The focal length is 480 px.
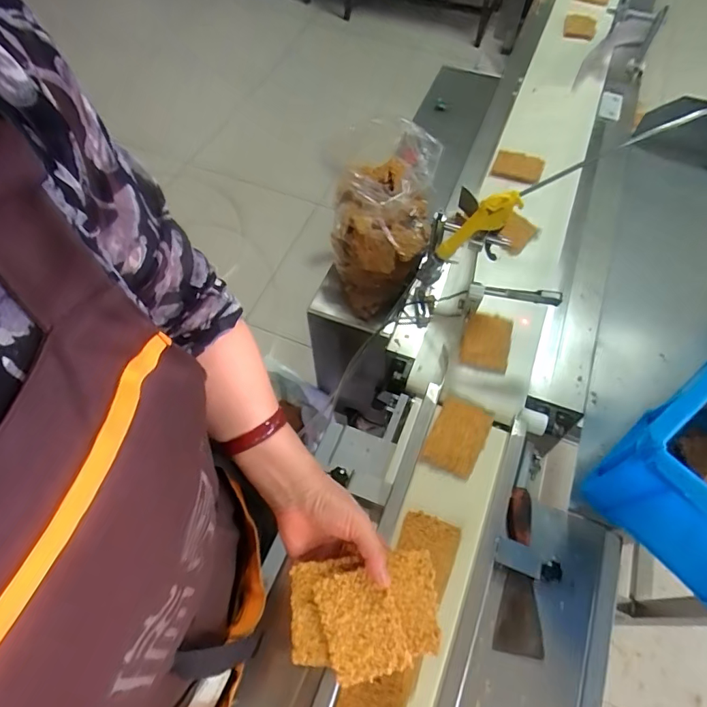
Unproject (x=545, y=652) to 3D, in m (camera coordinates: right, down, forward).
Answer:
(0.210, 0.327, 0.529)

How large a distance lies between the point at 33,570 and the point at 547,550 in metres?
0.547

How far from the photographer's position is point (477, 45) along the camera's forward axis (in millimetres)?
1862

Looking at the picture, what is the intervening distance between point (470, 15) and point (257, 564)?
2.095 metres

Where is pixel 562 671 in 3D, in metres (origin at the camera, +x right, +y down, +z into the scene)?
(0.223, 0.340, 0.517)

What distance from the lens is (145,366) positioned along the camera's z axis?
0.221 meters

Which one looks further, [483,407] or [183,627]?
[483,407]

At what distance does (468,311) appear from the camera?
26.84 inches

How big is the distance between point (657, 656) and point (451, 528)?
0.981 meters

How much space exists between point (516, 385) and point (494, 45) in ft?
5.301

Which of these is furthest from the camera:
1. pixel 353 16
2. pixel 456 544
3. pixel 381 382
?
pixel 353 16

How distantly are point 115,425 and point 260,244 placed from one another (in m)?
1.684

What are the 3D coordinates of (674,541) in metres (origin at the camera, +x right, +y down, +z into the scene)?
(0.301, 0.176, 0.453)

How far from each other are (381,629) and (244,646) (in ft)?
0.401

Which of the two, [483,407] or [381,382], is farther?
[381,382]

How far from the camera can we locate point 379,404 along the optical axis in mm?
1036

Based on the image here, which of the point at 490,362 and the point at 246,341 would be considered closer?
the point at 246,341

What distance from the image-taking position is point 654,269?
1207mm

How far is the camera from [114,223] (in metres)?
0.259

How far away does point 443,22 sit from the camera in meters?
1.813

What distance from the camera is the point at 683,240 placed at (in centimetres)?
110.0

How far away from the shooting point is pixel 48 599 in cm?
19.4

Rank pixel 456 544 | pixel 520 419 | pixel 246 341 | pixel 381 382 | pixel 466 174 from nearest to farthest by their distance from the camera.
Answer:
pixel 246 341
pixel 456 544
pixel 520 419
pixel 381 382
pixel 466 174
